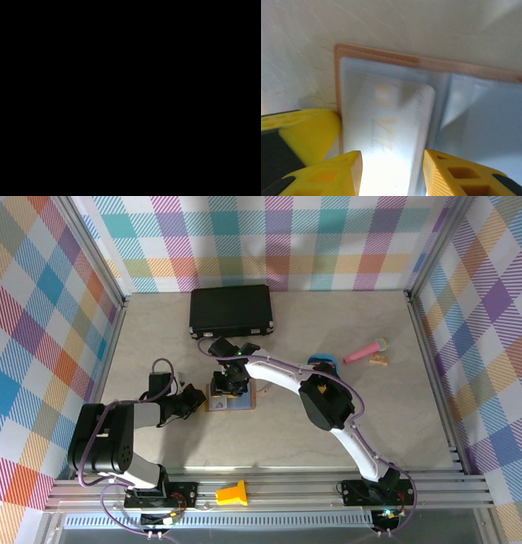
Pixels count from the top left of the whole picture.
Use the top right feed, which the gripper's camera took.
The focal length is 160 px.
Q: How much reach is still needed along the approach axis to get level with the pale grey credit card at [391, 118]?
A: 0.021 m
